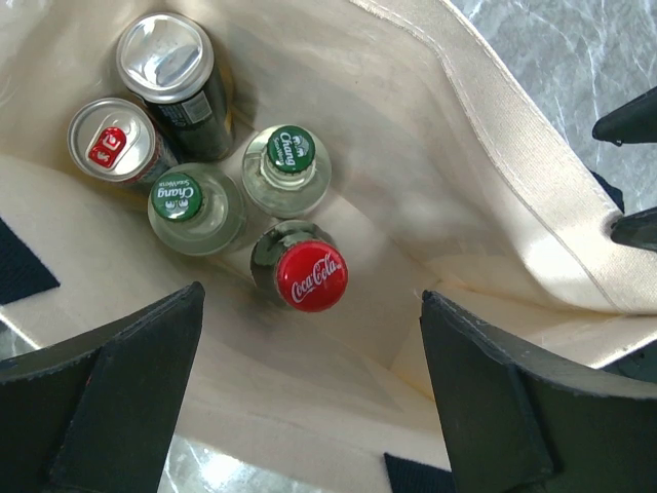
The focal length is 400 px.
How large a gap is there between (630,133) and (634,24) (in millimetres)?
349

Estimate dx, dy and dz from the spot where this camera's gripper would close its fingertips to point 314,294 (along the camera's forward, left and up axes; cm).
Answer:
(-0.1, -0.1, 0.1)

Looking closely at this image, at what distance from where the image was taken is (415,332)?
39.4cm

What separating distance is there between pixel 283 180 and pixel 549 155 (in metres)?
0.142

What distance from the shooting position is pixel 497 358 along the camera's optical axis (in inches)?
3.30

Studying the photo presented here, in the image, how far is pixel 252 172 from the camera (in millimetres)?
267

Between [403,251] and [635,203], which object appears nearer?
[403,251]

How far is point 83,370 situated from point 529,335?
22.7 centimetres

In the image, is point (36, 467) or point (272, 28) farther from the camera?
point (272, 28)

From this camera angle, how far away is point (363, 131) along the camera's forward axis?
279 mm

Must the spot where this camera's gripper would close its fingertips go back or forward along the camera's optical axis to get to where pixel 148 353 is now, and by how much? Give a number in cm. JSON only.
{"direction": "back", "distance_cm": 4.5}

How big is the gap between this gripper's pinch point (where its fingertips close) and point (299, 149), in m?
0.106

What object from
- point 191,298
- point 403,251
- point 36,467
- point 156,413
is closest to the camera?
point 36,467

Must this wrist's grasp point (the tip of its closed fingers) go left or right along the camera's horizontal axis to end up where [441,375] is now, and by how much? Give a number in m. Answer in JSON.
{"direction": "right", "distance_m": 0.040}

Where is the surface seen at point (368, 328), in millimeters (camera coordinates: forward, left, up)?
(399, -41, -78)

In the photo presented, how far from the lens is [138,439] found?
100mm

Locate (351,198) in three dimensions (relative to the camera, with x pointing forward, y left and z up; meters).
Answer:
(0.385, -0.023, 0.048)

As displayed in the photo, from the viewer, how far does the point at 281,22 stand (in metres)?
0.205

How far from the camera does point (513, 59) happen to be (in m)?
0.429

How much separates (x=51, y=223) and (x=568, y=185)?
22.8cm

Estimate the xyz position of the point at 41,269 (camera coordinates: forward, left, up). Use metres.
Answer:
(0.146, 0.105, -0.008)

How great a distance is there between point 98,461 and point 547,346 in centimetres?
20.5

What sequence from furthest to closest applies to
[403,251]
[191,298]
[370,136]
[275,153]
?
1. [403,251]
2. [370,136]
3. [275,153]
4. [191,298]

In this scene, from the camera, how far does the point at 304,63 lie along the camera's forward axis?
0.776 feet

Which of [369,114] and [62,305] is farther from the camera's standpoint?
[369,114]

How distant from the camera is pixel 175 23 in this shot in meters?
0.234

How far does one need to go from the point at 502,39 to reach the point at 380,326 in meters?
0.331
